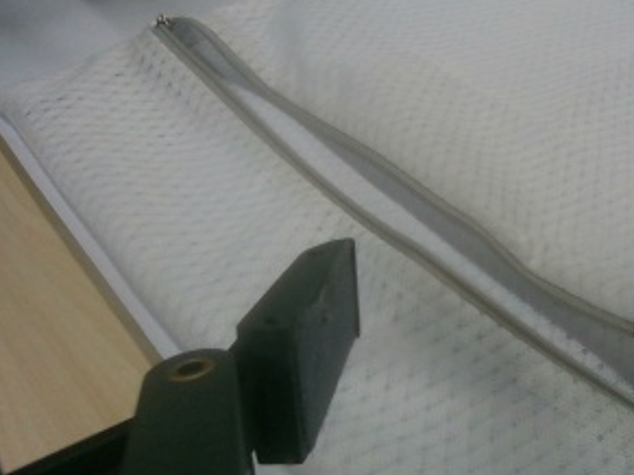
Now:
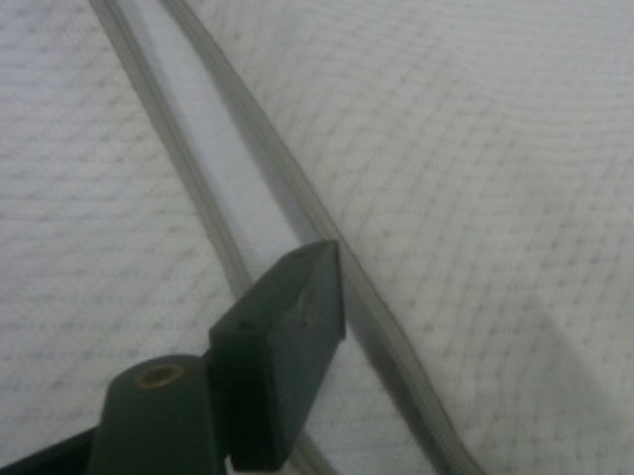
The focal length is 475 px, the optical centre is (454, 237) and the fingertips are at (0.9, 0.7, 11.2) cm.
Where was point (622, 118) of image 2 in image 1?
[574, 80]
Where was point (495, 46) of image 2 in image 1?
[476, 64]
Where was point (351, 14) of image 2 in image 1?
[381, 65]
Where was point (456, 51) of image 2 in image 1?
[450, 71]
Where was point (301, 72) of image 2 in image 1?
[363, 101]
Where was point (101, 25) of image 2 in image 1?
[235, 115]
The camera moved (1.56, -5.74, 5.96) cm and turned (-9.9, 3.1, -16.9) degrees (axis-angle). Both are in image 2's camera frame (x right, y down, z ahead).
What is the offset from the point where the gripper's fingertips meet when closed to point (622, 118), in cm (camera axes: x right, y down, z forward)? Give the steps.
Match in image 1: (574, 80)
Lens distortion: small
With the camera's turn undone = (574, 80) rotated by (9.9, -3.1, 16.9) degrees = (609, 29)
Parallax in y = 29 - 118 = -89 px
Pixels from centre = 29 - 237 = -208 px
Depth = (focal length * move down - pixels from centre * move ahead) / parallax = (475 * (-5.74) - (-208) * 5.96) / (-89) = (-2726.5 - (-1239.68)) / (-89) = -1486.82 / (-89) = 16.7 cm
Right of the camera = (x - centre x) * depth / focal length = (622 - 454) * 16.7 / 475 = 5.9 cm
Down from the camera = (y - centre y) * depth / focal length = (118 - 237) * 16.7 / 475 = -4.2 cm
Offset = (right, down, depth) - fingertips = (5.9, -4.2, 16.7) - (0.9, 0.7, 11.2) = (5.0, -4.9, 5.5) cm
If I closed now, would that point be between the fingertips? no
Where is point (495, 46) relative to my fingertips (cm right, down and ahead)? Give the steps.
Match in image 1: (476, 64)
Lens distortion: small
With the camera's turn undone = (476, 64) rotated by (9.9, -3.1, 16.9) degrees = (517, -22)
Parallax in y = -22 - 46 = -68 px
Pixels from centre = -22 - 237 = -259 px
Depth = (focal length * move down - pixels from centre * move ahead) / parallax = (475 * (-5.74) - (-259) * 5.96) / (-68) = (-2726.5 - (-1543.64)) / (-68) = -1182.86 / (-68) = 17.4 cm
Right of the camera = (x - centre x) * depth / focal length = (495 - 454) * 17.4 / 475 = 1.5 cm
Down from the camera = (y - centre y) * depth / focal length = (46 - 237) * 17.4 / 475 = -7.0 cm
Offset = (right, down, depth) - fingertips = (1.5, -7.0, 17.4) - (0.9, 0.7, 11.2) = (0.6, -7.7, 6.2) cm
If I closed now, would that point be between the fingertips? no
